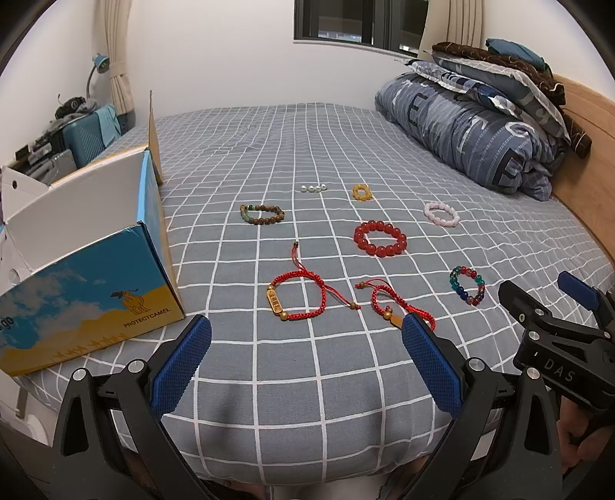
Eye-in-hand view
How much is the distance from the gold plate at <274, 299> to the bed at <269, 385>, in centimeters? 8.5 cm
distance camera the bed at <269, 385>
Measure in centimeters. 16.1 cm
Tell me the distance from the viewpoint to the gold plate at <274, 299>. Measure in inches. 8.8 in
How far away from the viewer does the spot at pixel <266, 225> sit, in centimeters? 32.8 cm
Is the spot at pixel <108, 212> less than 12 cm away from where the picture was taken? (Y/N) N
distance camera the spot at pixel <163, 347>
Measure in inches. 3.0 in
